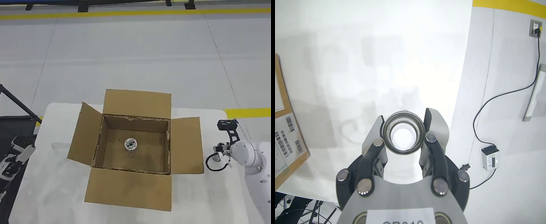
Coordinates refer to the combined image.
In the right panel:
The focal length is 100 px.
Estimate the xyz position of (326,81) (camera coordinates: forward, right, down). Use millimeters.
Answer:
(179, -145, -51)

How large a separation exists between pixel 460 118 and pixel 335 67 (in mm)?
853

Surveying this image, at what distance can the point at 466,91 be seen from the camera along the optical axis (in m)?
0.744

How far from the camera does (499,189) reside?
1.155 meters

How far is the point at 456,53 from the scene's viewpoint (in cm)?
16.3

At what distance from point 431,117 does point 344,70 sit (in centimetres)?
16.7

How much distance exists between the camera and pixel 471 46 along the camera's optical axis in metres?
0.646

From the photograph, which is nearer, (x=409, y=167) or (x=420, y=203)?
(x=420, y=203)

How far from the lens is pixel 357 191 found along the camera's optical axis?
0.177 feet

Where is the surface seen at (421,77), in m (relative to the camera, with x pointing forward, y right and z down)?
(0.176, 0.023, -0.057)

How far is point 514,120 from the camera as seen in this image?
32.63 inches

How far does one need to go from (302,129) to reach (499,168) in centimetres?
154.3

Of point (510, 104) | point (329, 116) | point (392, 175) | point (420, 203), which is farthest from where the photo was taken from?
point (510, 104)

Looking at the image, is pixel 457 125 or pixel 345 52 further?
pixel 457 125

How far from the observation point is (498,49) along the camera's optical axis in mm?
649

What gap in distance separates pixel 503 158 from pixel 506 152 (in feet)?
0.209

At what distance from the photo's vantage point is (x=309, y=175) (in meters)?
0.271

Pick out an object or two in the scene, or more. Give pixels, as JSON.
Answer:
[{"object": "metal ring", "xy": [419, 135]}]
